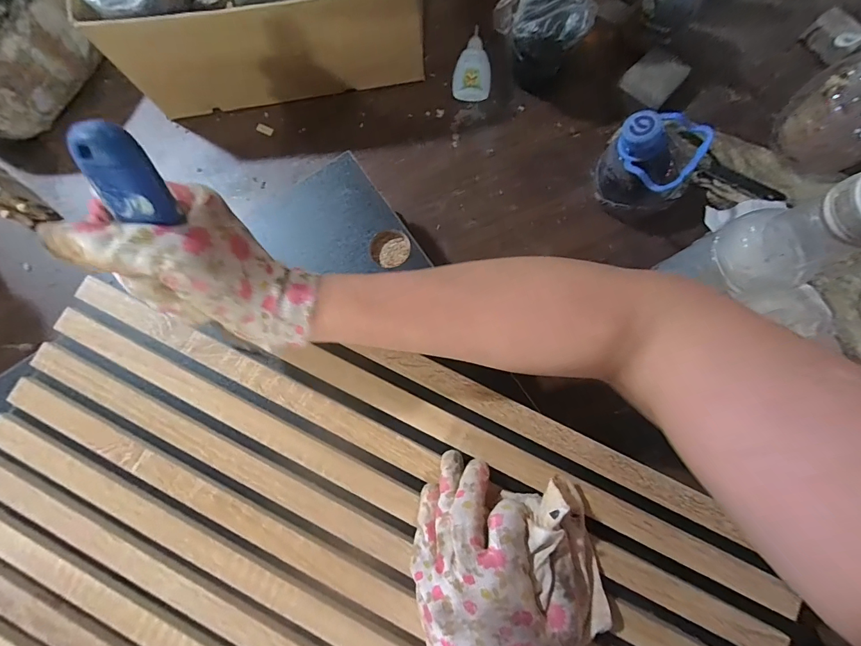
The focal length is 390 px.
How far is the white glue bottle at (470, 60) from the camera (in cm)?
45.5
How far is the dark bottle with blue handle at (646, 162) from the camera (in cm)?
38.7
